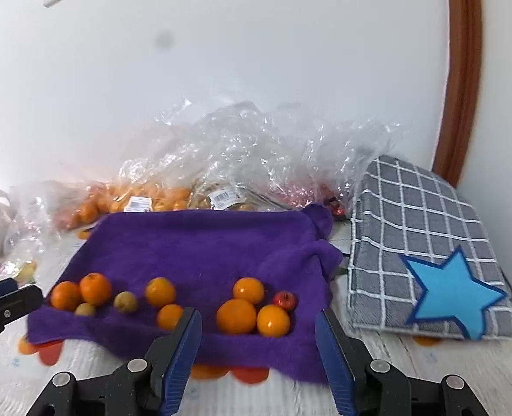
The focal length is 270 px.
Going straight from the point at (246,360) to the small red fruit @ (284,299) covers 0.076 meters.
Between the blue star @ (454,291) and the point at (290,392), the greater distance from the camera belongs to the blue star @ (454,291).
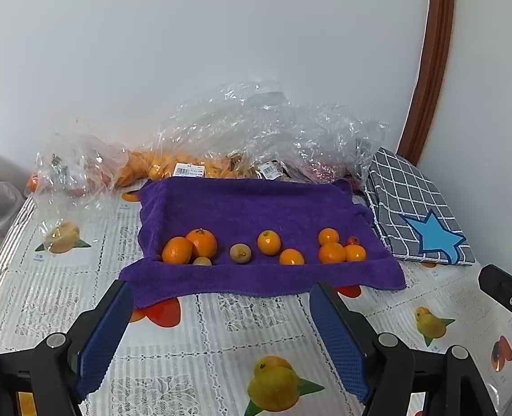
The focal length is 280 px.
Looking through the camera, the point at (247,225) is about 0.435 meters away.
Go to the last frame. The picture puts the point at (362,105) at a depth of 0.656 meters.
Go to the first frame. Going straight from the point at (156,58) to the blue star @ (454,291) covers 0.599 meters.
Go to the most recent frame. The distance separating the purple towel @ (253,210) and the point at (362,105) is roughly 0.442 meters.
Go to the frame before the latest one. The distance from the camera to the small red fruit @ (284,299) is 0.263 meters.
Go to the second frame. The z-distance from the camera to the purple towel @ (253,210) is 0.470 meters.
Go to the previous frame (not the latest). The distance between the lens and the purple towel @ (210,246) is 0.373 meters.
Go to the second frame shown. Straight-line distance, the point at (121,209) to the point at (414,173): 0.663 meters.
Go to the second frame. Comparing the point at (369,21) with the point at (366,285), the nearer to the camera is the point at (366,285).
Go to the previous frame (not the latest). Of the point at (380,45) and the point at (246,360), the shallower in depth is the point at (246,360).
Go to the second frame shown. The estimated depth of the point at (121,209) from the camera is 0.417 meters.
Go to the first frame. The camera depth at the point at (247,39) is 0.414 meters.
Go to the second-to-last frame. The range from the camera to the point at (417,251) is 0.315 meters.
